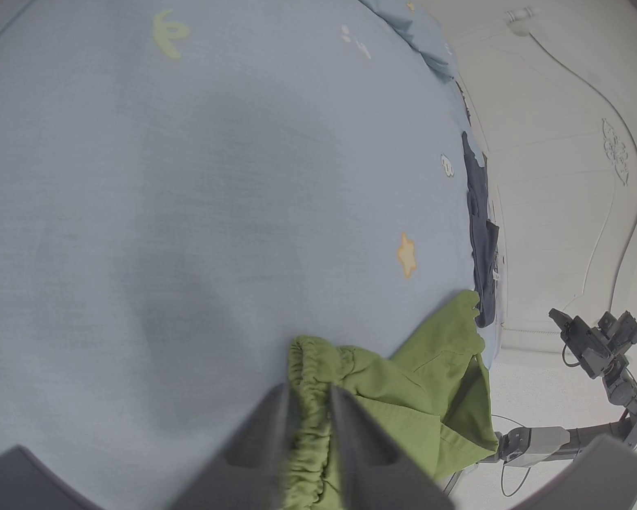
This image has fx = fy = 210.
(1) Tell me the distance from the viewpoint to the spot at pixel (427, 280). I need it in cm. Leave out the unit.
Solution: 20.7
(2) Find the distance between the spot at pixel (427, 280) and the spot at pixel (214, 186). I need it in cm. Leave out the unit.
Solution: 20.9
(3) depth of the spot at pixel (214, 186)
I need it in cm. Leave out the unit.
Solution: 8.2
